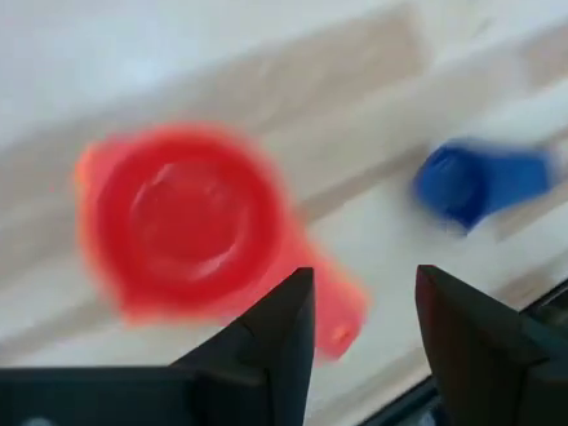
which is nearer, the spot at column 116, row 421 or the spot at column 78, row 196
Answer:
the spot at column 116, row 421
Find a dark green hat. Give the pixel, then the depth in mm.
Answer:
no dark green hat in view
Locate the red cup with one point.
Answer:
column 183, row 221
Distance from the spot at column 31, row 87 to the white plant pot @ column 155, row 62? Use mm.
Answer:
no white plant pot visible
